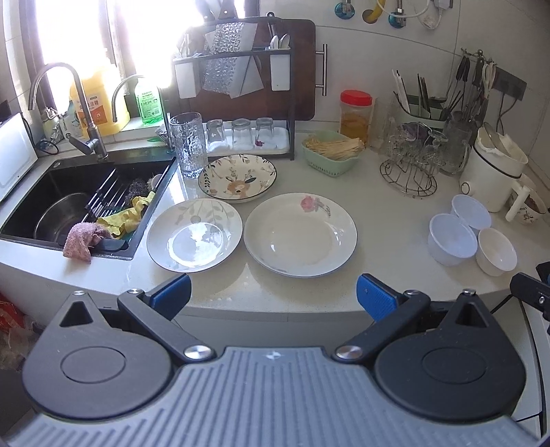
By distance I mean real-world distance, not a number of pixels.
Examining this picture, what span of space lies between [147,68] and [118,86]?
12.52 inches

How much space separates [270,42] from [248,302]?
21.61 inches

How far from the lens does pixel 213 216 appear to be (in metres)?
0.518

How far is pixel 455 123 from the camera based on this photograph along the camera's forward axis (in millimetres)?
578

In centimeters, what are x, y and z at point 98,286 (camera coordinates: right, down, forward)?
(-33.7, 13.7, 39.6)

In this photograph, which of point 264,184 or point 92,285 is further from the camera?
point 264,184

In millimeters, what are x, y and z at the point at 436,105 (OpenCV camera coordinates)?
(512, -348, 646)

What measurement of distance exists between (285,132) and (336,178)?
0.204 metres

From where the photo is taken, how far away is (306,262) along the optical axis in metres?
0.440

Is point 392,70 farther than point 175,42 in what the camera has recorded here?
Yes

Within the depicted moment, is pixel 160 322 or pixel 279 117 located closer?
pixel 160 322

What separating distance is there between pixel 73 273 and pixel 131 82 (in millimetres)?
751

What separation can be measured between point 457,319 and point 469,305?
0.045 feet

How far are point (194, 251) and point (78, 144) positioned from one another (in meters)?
0.606

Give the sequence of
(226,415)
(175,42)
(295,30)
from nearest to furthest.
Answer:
(226,415)
(175,42)
(295,30)

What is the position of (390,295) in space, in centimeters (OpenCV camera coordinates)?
(5.0, 3.4, 9.9)

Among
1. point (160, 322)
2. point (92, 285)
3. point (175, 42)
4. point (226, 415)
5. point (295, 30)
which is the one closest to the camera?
point (226, 415)

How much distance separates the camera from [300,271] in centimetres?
42.1

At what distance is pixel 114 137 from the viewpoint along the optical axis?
0.816 m

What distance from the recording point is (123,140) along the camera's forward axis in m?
0.828

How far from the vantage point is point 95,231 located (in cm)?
47.9

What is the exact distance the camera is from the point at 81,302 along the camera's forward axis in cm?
7.2

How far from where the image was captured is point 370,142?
734mm
